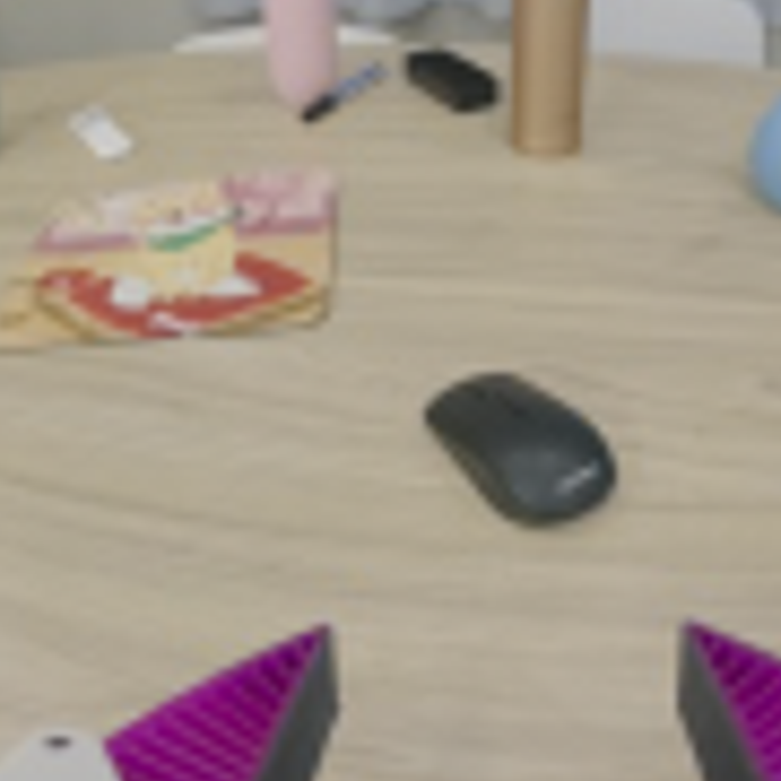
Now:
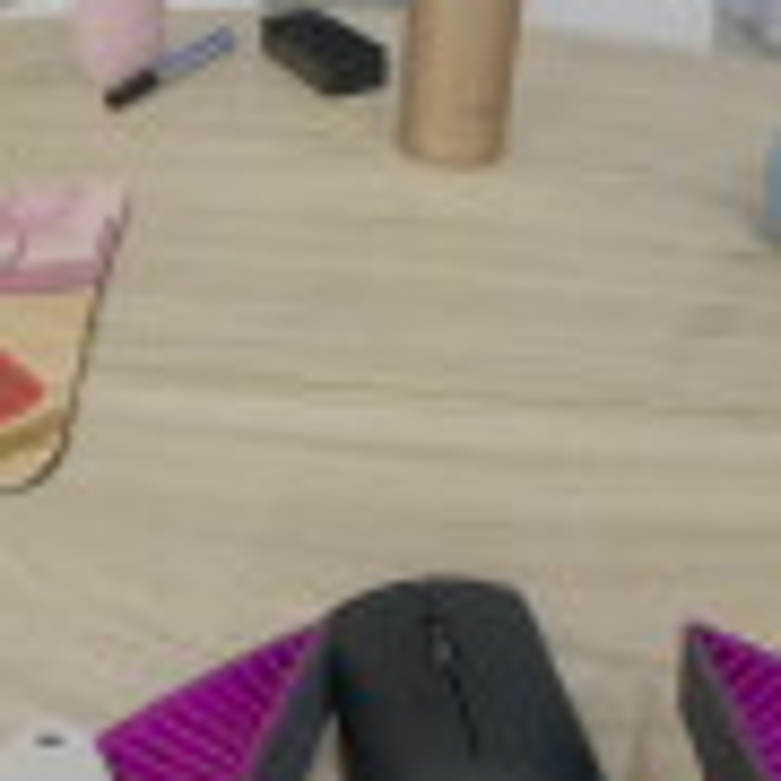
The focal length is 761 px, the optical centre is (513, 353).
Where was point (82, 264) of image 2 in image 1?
[316, 217]
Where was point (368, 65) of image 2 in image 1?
[484, 90]
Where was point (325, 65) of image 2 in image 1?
[453, 90]
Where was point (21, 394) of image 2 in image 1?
[296, 282]
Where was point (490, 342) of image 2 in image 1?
[569, 255]
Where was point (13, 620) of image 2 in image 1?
[310, 383]
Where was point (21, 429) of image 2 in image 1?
[301, 298]
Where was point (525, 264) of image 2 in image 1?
[591, 214]
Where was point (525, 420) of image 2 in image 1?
[588, 292]
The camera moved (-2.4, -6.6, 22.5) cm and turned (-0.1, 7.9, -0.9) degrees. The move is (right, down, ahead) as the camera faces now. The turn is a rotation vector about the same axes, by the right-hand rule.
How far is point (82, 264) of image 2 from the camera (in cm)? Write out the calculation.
Match in image 1: (316, 217)
Lens distortion: too large to triangulate
Depth by eye: about 30.5 cm
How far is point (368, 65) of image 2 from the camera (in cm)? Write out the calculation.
Match in image 1: (484, 90)
Lens distortion: too large to triangulate
Depth by eye: about 47.5 cm
